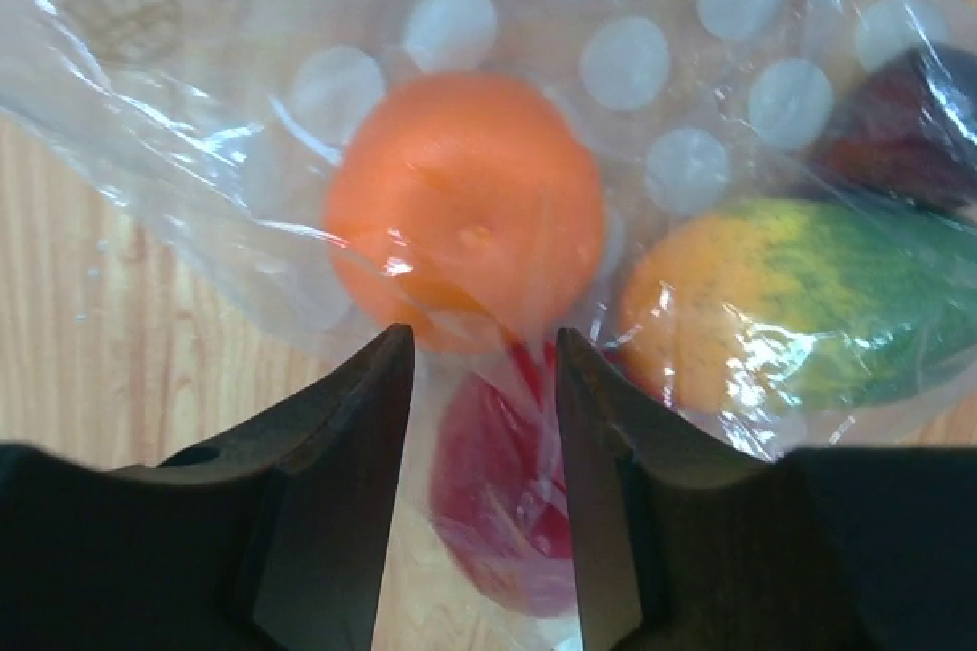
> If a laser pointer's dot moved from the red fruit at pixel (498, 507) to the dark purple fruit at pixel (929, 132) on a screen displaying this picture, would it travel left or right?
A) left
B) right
B
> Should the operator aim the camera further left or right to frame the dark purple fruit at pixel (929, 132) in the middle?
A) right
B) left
A
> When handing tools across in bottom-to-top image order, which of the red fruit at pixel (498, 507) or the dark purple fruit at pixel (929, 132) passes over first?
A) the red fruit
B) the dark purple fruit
A
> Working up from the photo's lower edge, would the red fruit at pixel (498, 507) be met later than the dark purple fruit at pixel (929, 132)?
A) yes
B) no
B
